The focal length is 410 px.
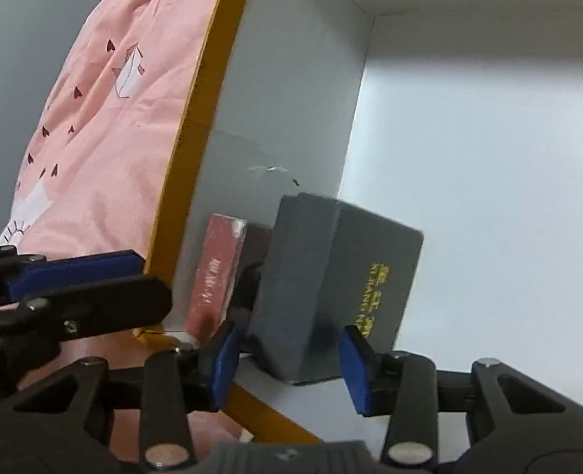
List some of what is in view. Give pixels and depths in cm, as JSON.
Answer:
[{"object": "dark grey box", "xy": [341, 291], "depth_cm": 16.0}]

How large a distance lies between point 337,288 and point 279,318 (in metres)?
0.03

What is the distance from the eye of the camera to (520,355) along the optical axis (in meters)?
0.17

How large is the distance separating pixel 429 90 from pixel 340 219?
116mm

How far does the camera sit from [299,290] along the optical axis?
154 mm

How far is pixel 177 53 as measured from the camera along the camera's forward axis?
29.8cm

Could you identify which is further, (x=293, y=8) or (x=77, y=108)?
(x=77, y=108)

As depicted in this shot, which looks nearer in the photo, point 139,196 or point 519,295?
point 519,295

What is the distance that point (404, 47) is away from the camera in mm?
230

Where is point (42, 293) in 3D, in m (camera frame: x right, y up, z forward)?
(-0.081, -0.018, 0.116)

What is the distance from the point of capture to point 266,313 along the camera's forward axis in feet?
0.52

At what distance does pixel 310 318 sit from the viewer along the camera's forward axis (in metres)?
0.15

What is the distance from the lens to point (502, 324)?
0.17 metres

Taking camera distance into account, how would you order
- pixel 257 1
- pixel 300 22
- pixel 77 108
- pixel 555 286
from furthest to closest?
1. pixel 77 108
2. pixel 300 22
3. pixel 257 1
4. pixel 555 286

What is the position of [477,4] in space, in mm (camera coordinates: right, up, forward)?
(107, 133, 193)

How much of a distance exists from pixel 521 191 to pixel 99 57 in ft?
1.50

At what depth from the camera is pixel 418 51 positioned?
22.3cm

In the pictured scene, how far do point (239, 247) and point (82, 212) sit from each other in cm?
11.7
